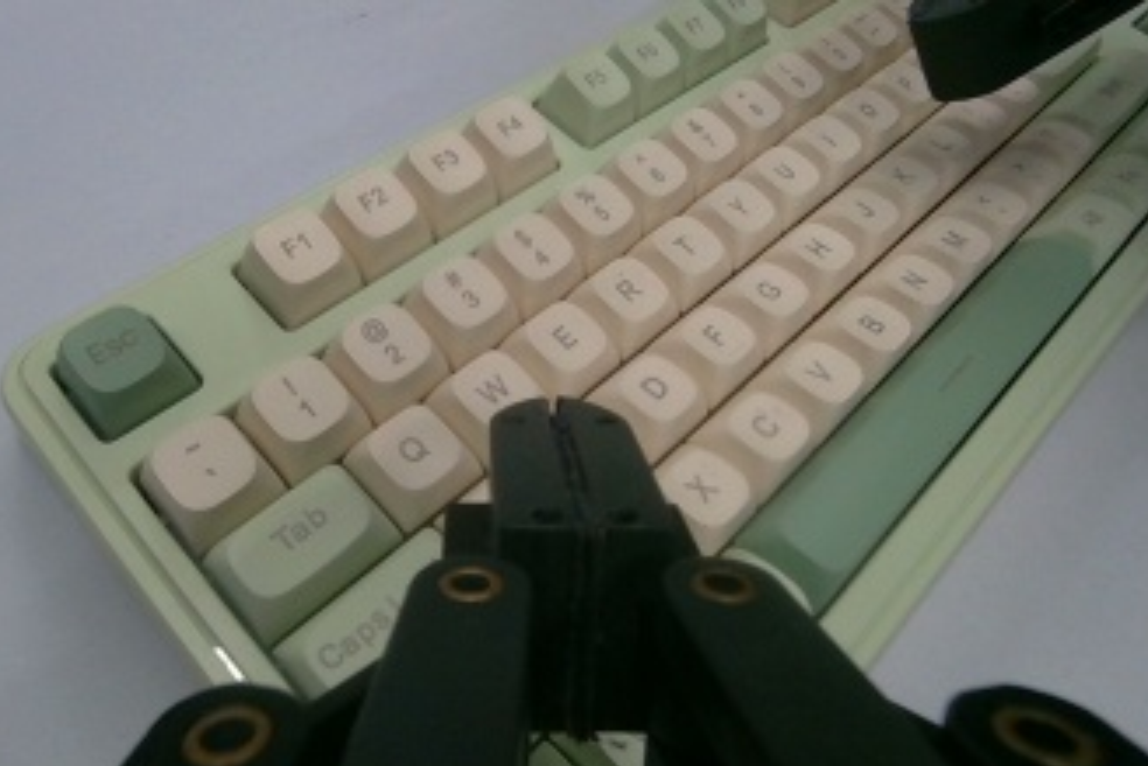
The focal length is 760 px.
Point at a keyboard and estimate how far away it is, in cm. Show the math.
Pixel: (824, 267)
Edge pixels: (4, 380), (1132, 309)
Size in the image = sqrt((1132 - 4)^2 + (380 - 309)^2) = 1130 px
Real size: about 24.0 cm
Distance from the camera = focal length * real size / size in the image = 760 * 24.0 / 1130 = 16.1 cm
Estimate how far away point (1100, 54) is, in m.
0.22
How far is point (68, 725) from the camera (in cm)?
13.2
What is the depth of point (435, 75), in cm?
23.8
